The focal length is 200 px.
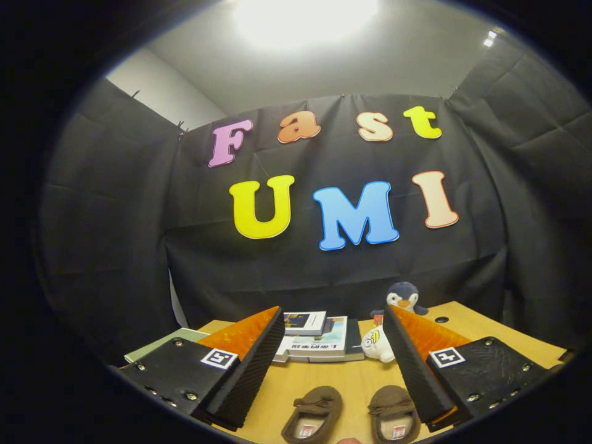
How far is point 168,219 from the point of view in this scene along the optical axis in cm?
109.8

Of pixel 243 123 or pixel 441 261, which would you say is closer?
pixel 441 261

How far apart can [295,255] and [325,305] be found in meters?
0.300

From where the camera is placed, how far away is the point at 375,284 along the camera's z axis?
800mm

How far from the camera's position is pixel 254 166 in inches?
40.74

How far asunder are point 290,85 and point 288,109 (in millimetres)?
1356

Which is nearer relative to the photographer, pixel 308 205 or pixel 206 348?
pixel 206 348

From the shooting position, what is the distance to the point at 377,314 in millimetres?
558

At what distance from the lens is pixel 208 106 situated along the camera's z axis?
6.487 ft

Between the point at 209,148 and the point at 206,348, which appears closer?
the point at 206,348

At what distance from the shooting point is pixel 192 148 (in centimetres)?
116.9

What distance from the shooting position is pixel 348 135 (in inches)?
36.68

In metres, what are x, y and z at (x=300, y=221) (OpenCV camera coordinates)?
(0.020, -0.002, 0.927)

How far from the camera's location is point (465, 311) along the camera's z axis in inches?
18.68

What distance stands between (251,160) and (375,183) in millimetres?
658

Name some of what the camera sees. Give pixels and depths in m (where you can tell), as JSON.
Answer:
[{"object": "green book", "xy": [147, 348]}, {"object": "light wooden table", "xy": [330, 385]}, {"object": "penguin plush", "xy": [402, 297], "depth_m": 0.496}, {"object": "white plush toy", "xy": [377, 344], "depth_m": 0.400}]

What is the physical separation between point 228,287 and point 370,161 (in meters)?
1.009

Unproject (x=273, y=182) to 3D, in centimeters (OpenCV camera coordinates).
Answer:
(-11.6, -22.1, 98.7)
